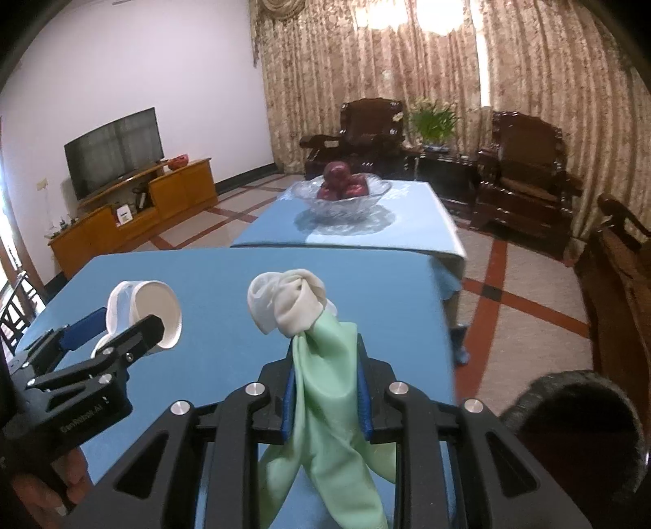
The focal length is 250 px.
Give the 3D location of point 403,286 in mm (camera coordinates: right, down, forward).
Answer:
(132, 17, 415)

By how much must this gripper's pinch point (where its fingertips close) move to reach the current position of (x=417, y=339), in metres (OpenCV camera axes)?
(0.125, 0.051, 0.192)

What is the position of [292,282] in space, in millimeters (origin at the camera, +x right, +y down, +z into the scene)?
(-15, 3, 109)

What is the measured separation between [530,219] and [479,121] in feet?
3.780

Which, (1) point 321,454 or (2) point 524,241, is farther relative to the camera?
(2) point 524,241

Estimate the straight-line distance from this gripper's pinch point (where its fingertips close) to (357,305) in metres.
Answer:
0.264

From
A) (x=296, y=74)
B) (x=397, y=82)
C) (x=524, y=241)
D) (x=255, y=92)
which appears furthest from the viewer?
(x=255, y=92)

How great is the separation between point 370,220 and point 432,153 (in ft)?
5.136

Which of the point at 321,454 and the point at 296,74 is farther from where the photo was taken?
the point at 296,74

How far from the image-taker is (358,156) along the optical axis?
7.143ft

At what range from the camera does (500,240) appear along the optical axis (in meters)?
1.464

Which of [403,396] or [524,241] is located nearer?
[403,396]

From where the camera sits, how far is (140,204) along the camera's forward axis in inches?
84.11

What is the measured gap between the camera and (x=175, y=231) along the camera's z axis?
7.263ft

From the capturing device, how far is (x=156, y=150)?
202.2 centimetres

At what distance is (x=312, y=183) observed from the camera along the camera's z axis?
0.709m

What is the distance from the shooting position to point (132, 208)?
2087 millimetres

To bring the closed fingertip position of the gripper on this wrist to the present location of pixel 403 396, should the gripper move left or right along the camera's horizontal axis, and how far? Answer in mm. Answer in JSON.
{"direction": "right", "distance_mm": 24}

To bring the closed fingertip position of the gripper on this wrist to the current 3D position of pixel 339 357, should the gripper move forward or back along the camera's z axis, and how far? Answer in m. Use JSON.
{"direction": "back", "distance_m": 0.030}

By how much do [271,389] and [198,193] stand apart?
302.5 centimetres

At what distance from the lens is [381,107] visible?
211.0 centimetres

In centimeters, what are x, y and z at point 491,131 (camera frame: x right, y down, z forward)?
(156.3, -137.4, 167.5)

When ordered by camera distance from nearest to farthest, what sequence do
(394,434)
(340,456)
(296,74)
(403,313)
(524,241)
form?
(394,434)
(340,456)
(403,313)
(524,241)
(296,74)

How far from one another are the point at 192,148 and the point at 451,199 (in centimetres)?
300.0

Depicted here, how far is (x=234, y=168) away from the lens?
3.184m

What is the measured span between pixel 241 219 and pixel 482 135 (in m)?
2.475

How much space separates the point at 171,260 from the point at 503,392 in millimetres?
1144
